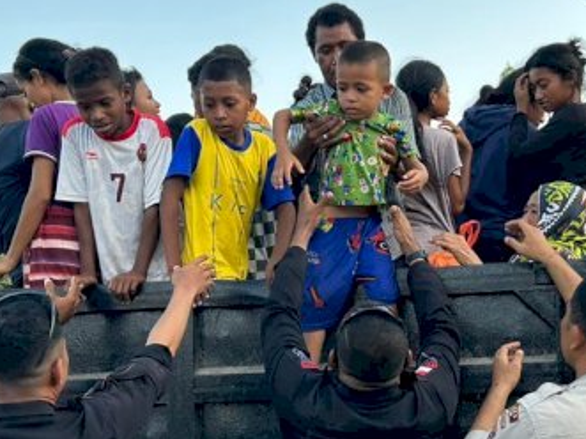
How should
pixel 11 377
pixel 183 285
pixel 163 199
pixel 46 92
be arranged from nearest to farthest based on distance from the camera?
pixel 11 377 → pixel 183 285 → pixel 163 199 → pixel 46 92

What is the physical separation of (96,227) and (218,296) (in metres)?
0.74

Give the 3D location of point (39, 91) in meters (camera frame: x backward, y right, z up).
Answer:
(-4.28, -1.10, 0.55)

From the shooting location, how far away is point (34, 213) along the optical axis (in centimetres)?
359

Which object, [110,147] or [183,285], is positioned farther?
[110,147]

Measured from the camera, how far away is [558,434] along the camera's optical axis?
233cm

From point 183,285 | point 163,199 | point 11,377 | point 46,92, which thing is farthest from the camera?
point 46,92

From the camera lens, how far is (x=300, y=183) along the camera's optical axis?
134 inches

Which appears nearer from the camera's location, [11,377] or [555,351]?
[11,377]

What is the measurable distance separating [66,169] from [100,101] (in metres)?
0.30

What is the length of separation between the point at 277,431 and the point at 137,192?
3.71ft

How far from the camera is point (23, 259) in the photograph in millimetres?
3672

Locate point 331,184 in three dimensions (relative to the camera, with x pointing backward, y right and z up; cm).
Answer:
(-310, 13, 11)

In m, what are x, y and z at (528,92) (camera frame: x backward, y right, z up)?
(-3.94, 0.99, 0.53)

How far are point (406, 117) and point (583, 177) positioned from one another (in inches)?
29.5

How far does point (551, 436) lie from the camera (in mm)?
2333

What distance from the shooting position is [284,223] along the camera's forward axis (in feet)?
11.2

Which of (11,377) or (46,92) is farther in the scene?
(46,92)

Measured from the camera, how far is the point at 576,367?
248 cm

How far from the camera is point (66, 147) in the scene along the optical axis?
3.66 metres

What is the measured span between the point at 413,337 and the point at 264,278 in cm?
59

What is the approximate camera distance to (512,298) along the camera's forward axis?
2.98m

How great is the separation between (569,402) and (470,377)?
1.88 ft
